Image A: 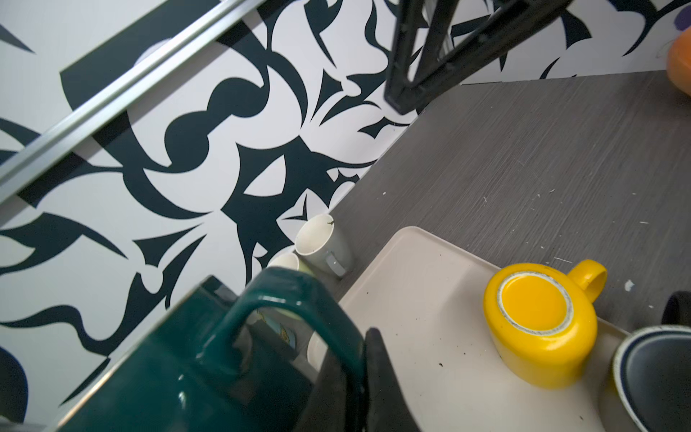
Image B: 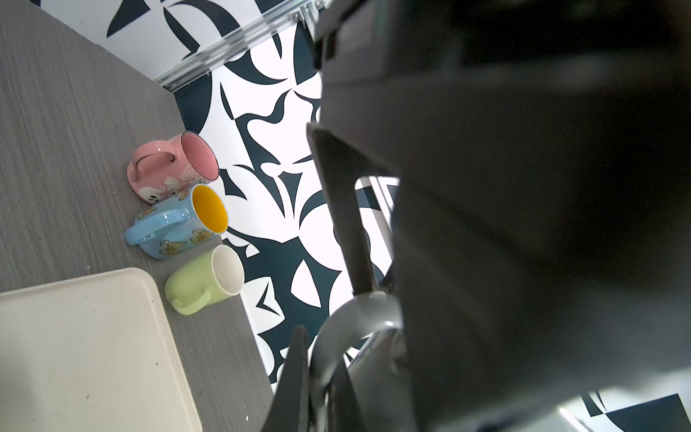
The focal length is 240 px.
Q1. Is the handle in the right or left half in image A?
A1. Right.

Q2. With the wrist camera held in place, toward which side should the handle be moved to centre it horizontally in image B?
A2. Right.

